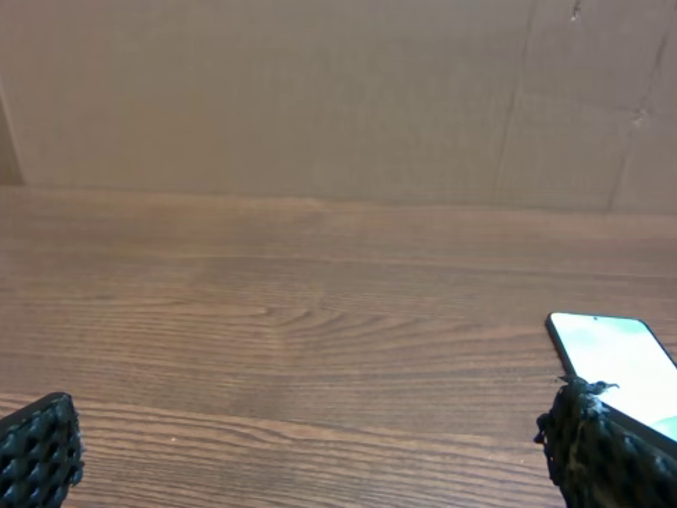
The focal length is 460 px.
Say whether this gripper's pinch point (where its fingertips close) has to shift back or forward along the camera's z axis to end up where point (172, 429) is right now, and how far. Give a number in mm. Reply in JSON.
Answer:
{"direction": "forward", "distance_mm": 194}

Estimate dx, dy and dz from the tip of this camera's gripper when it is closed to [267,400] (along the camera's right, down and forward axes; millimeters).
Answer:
(-41, 67, 219)

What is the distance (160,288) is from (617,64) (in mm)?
545

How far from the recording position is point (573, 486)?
0.296ft

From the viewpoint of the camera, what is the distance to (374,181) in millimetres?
606

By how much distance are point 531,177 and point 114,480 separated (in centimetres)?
55.3

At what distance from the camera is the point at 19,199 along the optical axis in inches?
23.58

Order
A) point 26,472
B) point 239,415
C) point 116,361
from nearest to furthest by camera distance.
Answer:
point 26,472
point 239,415
point 116,361

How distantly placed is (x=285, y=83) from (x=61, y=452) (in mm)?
528

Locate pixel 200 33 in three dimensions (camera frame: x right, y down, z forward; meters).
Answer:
(-0.162, -0.259, 0.525)

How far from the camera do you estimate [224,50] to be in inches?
21.01

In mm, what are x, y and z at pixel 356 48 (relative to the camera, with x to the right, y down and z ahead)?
(19, -236, 529)

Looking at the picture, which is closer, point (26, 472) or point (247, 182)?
point (26, 472)

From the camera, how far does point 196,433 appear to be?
11.27 inches

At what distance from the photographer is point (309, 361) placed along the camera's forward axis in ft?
1.141

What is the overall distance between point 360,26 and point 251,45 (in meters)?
0.127

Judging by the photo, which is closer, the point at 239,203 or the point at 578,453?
the point at 578,453

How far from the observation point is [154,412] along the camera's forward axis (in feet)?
0.980

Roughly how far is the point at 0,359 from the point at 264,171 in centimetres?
37.1

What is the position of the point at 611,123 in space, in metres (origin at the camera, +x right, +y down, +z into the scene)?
(0.318, -0.153, 0.561)

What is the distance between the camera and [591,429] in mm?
85

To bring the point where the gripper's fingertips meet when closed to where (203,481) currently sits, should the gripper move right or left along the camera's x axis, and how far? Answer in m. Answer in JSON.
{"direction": "left", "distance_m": 0.069}

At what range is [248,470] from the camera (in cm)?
26.6

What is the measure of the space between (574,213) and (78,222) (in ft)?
2.033

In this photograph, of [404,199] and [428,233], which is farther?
[404,199]

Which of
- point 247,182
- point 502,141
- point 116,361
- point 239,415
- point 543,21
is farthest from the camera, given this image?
point 247,182

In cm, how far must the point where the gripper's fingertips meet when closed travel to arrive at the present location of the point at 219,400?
23.9
